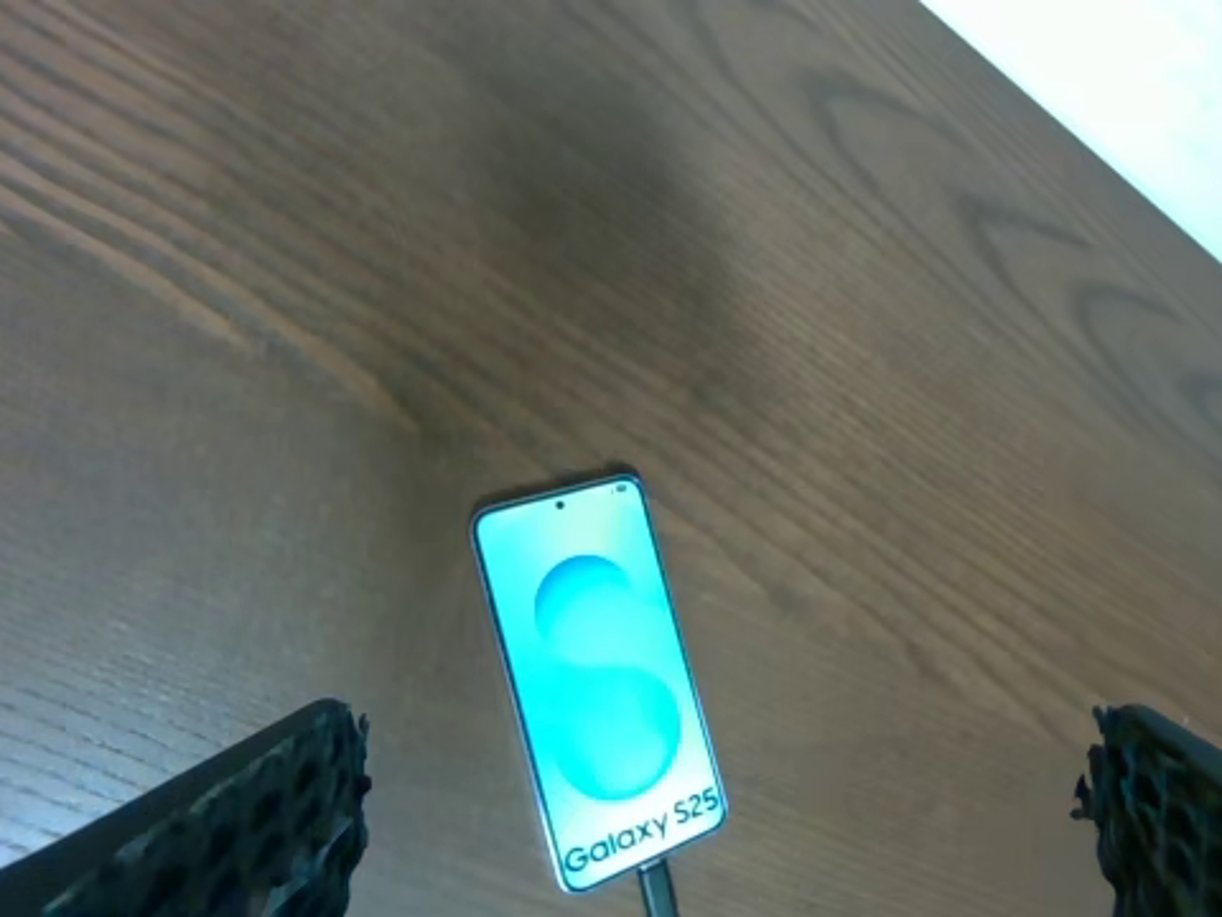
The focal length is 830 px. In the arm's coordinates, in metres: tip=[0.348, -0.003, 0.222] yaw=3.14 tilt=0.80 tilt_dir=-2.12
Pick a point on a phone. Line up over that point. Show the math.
Phone: at (602, 683)
Spot straight below the gripper: (414, 669)
Error right in the picture: about 0.067 m
Error up in the picture: about -0.005 m
Picture right, in the arm's axes = (cos(yaw), sin(yaw)) = (cos(3.14), sin(3.14)) = (-1.000, 0.002)
Picture up, in the arm's axes = (-sin(yaw), cos(yaw)) = (-0.002, -1.000)
Move = error right * picture right + error up * picture up = 0.067 * (-1.000, 0.002) + (-0.005) * (-0.002, -1.000) = (-0.067, 0.005) m
Target = tip + move = (0.348, -0.003) + (-0.067, 0.005) = (0.281, 0.002) m
Length of the move = sqrt((-0.067)^2 + 0.005^2) = 0.067 m
Already lined up (within 0.02 m)? 0.067 >= 0.02, so no
